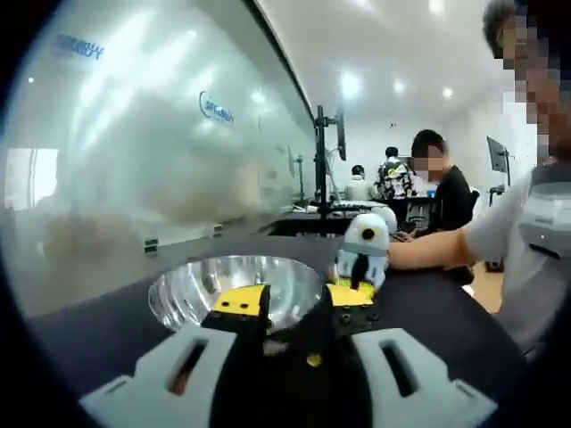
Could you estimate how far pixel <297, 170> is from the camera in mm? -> 2296
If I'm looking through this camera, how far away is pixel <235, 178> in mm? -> 900
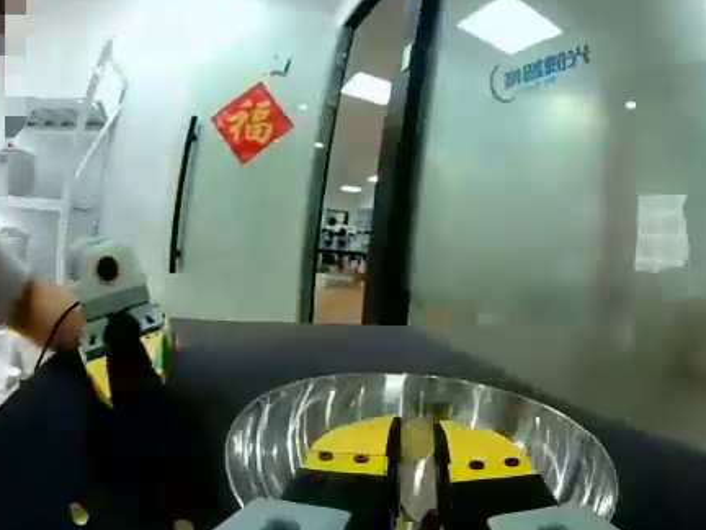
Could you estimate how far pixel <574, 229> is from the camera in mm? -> 433
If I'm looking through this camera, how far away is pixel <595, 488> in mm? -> 112
